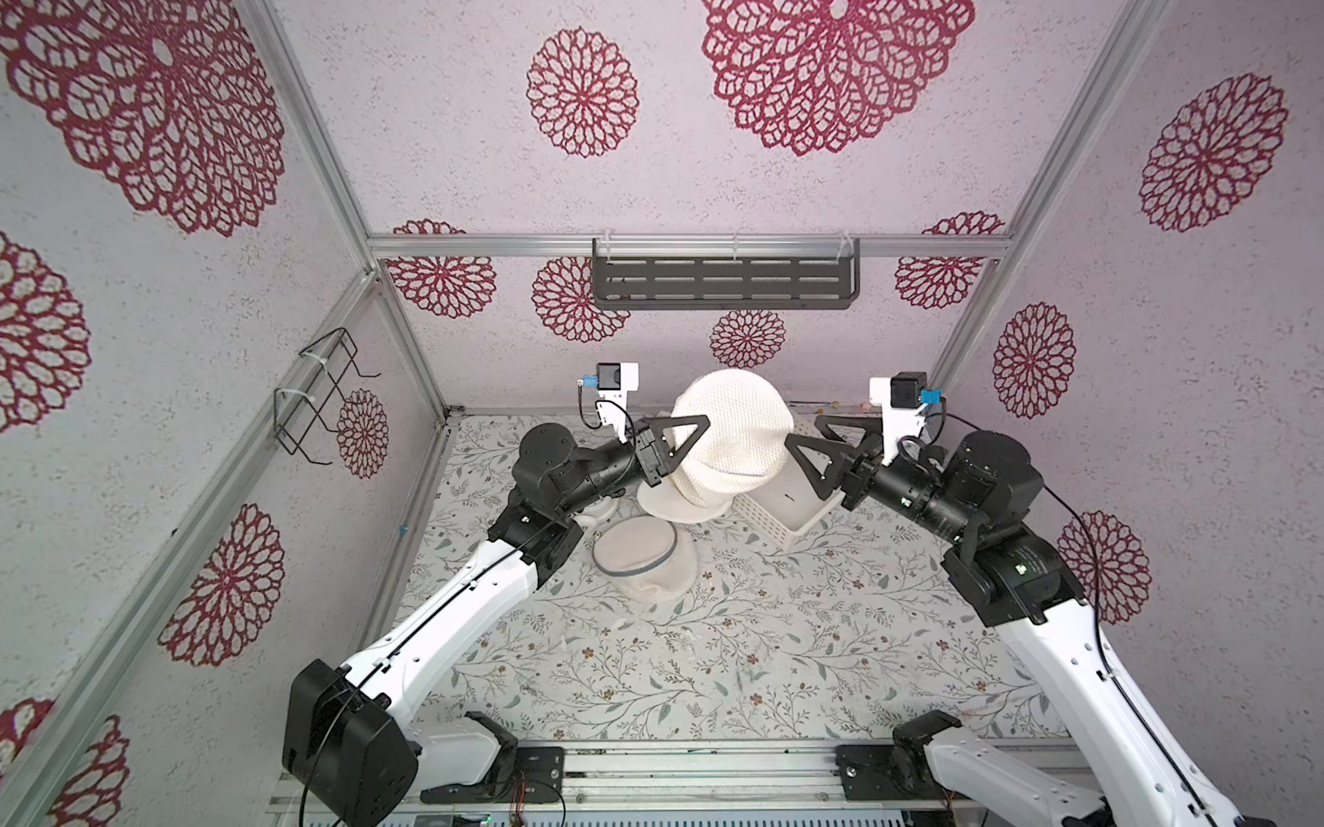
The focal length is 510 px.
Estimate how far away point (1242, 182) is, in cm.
59.7
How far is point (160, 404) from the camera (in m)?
0.57
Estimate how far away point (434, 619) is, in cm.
46.1
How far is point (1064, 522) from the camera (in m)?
0.86
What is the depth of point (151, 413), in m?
0.56
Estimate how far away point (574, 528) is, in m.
0.56
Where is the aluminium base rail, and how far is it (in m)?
(758, 778), 0.764 m
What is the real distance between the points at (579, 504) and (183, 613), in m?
0.49
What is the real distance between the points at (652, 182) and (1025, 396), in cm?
78.4
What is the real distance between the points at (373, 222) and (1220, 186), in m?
1.24
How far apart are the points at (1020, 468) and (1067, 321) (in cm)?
60.5
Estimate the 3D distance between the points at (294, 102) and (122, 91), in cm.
26.3
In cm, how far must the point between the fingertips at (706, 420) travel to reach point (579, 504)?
18.2
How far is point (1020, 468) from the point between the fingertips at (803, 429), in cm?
22.2
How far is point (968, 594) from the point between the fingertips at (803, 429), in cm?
23.9
